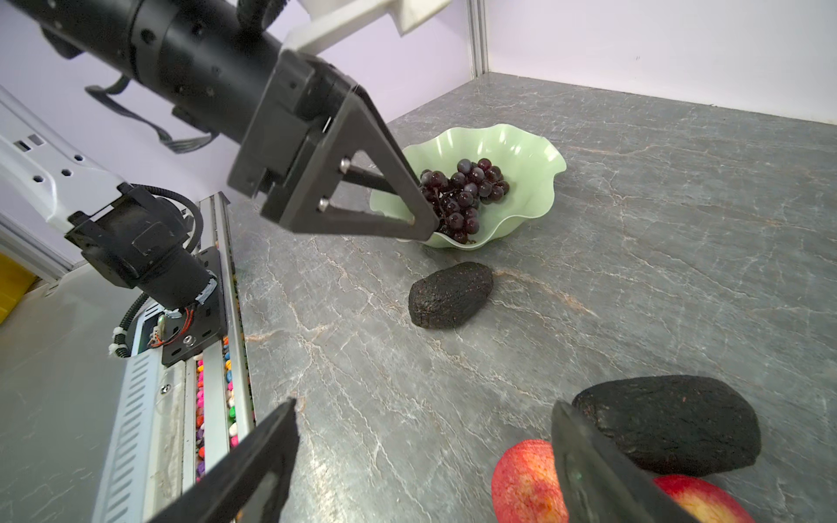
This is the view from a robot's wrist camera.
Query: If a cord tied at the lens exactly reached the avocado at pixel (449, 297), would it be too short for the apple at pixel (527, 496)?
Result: no
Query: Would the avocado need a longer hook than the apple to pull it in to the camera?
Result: yes
